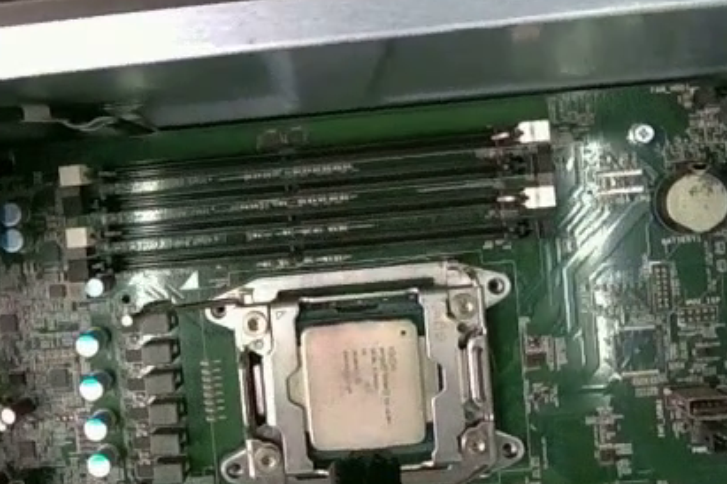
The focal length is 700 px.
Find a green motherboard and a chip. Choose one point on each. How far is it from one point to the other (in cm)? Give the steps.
Green motherboard: at (641, 366), depth ≈ 23.3 cm
Chip: at (361, 366), depth ≈ 23.0 cm
Gap in the image plane ≈ 9.4 cm
Depth gap = 23.3 - 23.0 = 0.3 cm
Straight-line distance = sqrt(gap in the image plane^2 + depth gap^2) = sqrt(9.4^2 + 0.3^2) = 9.4 cm
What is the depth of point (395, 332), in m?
0.229
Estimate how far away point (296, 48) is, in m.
0.091
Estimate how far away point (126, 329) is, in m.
0.242
